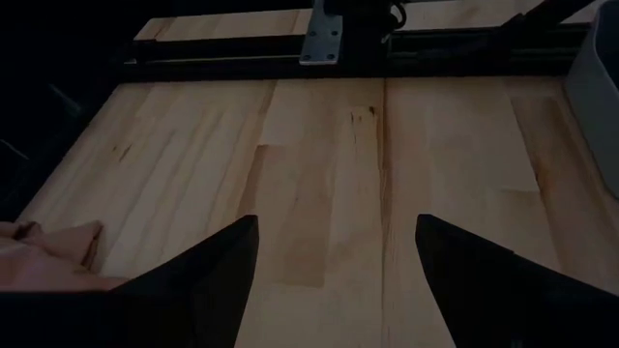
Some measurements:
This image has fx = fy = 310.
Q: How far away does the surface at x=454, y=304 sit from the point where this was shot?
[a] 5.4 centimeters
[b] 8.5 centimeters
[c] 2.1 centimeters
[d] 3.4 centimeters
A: [b] 8.5 centimeters
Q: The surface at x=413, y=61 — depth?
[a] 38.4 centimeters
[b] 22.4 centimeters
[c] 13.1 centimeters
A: [a] 38.4 centimeters
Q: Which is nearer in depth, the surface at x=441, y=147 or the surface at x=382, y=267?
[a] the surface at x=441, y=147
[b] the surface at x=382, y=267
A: [b] the surface at x=382, y=267
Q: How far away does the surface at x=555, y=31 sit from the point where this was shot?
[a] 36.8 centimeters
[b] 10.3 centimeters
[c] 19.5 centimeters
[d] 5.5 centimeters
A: [a] 36.8 centimeters
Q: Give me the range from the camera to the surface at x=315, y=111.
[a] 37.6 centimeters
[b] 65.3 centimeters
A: [a] 37.6 centimeters
